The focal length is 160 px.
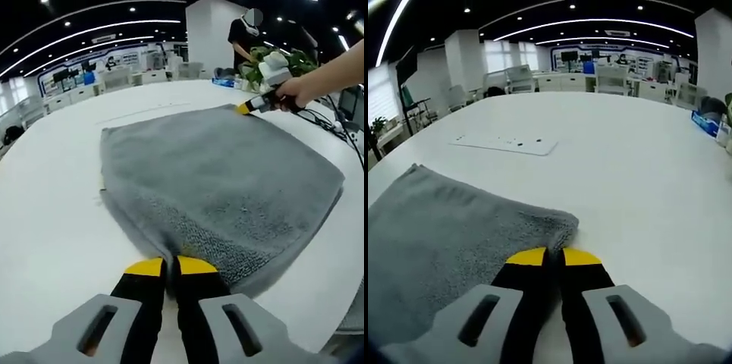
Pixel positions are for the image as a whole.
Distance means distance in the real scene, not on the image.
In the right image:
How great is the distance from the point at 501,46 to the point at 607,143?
611.1 centimetres

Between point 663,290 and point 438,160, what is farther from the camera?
point 438,160

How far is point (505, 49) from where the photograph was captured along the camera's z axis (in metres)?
4.038

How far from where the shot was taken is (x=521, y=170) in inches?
8.74

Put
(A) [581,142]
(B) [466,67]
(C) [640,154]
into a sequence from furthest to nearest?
(B) [466,67]
(A) [581,142]
(C) [640,154]

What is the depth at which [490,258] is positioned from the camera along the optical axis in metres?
0.114

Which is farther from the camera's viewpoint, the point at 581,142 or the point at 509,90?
the point at 509,90

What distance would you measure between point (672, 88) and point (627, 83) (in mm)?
710

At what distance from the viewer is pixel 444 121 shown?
58.6cm

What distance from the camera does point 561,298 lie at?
0.298 ft

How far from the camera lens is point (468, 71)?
9.629 feet

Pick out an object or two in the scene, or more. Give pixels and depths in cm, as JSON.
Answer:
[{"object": "white sheet", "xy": [502, 144], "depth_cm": 29.4}, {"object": "towel", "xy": [442, 243], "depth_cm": 12.4}]

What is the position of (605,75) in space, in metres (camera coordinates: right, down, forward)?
(0.814, -1.566, 1.885)

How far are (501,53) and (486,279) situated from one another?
610.0cm

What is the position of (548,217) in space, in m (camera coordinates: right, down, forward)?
(-0.001, 0.030, 0.135)

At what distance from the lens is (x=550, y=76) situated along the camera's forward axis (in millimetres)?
2163

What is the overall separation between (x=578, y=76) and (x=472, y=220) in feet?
8.239

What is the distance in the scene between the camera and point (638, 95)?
1.780m
